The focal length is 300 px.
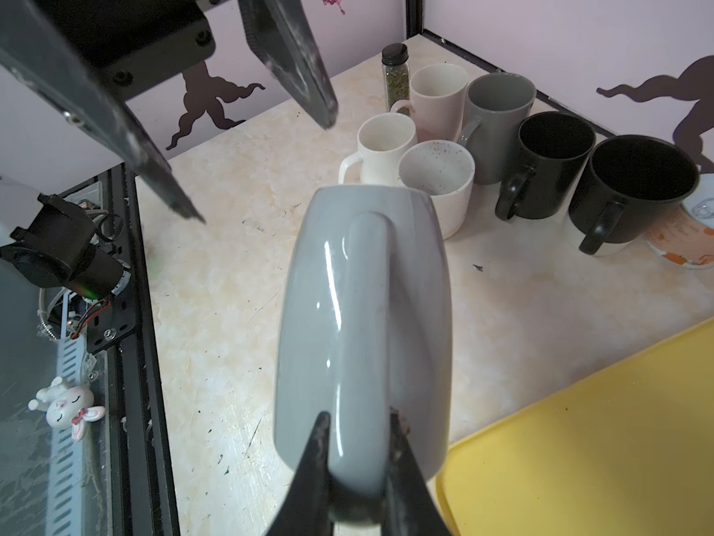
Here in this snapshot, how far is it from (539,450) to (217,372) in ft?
1.153

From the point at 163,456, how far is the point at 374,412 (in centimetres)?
37.6

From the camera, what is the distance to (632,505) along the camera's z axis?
25.4cm

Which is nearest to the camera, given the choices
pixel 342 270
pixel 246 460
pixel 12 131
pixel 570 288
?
pixel 342 270

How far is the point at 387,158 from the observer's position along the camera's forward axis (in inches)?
15.18

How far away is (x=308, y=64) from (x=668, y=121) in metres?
0.559

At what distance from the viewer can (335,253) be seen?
0.106 m

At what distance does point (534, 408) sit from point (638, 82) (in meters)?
0.459

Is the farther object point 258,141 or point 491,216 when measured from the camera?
point 258,141

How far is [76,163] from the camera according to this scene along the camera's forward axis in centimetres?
60.6

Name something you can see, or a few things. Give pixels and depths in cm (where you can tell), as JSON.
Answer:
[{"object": "speckled cup", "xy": [436, 181], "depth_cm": 40.3}, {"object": "taller grey cup", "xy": [498, 121], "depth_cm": 34.9}, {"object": "white cup", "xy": [383, 148]}, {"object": "pink cup", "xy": [438, 97]}, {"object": "spice jar", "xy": [396, 74], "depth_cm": 47.8}]

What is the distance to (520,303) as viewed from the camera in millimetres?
349

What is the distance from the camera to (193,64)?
14.5 centimetres

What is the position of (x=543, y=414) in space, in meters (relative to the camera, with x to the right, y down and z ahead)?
(0.178, 0.130, 0.293)

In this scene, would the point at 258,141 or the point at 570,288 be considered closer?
the point at 570,288

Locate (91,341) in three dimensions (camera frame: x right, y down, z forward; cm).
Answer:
(-36.2, 9.3, 41.2)

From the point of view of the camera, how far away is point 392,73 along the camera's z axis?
0.477m

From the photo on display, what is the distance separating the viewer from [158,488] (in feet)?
1.083
